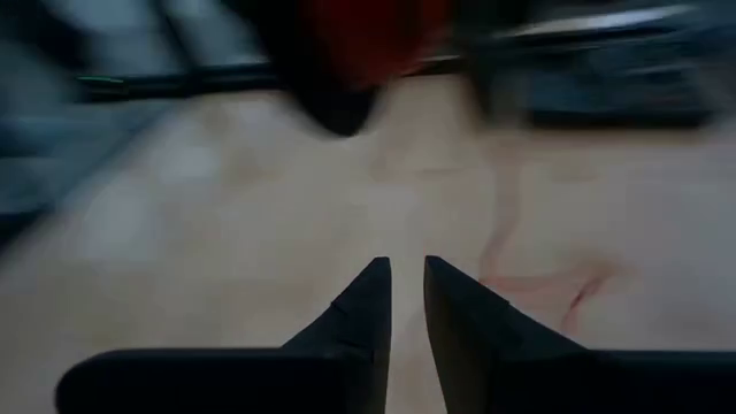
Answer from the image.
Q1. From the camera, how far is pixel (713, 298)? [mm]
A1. 221

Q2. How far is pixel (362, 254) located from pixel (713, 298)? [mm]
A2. 224

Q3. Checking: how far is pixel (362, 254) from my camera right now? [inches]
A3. 11.5

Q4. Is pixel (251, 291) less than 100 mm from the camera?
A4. No.

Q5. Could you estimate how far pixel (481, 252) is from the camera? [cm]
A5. 27.6

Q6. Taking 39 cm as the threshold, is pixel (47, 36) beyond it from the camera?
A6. Yes.

